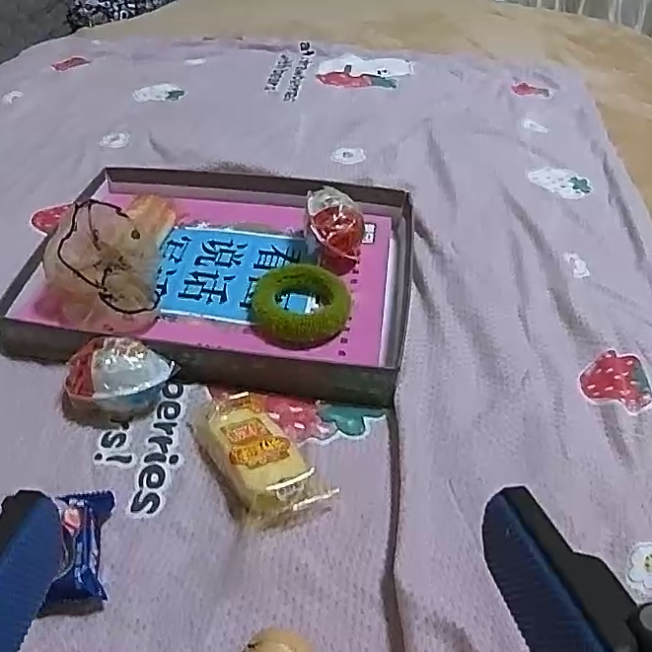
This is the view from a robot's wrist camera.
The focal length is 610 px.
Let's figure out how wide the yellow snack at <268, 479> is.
4 cm

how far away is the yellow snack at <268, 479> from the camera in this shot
32 cm

